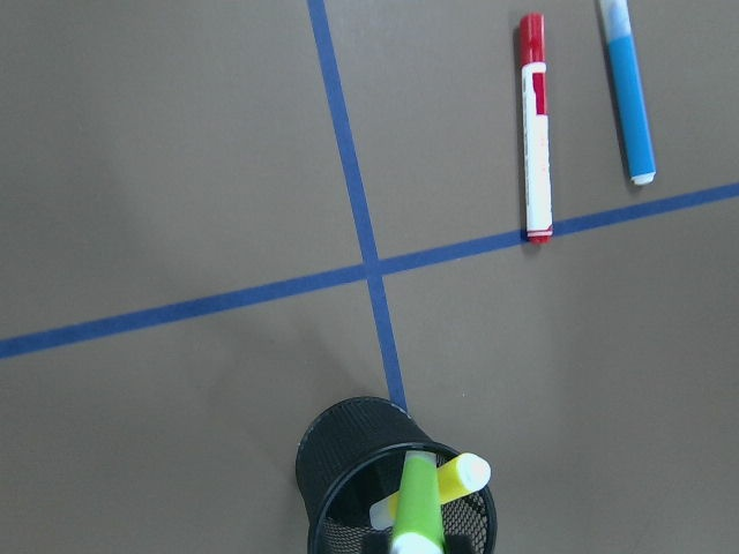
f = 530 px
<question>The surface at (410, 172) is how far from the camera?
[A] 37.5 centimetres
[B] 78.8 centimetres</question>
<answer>A</answer>
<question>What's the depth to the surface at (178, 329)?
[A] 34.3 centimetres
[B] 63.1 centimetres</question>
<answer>A</answer>
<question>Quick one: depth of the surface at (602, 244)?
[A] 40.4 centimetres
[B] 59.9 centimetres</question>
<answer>A</answer>
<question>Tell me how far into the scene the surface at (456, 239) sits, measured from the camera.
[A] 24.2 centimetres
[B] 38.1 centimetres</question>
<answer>B</answer>
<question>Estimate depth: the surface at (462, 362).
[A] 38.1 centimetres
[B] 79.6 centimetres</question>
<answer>A</answer>
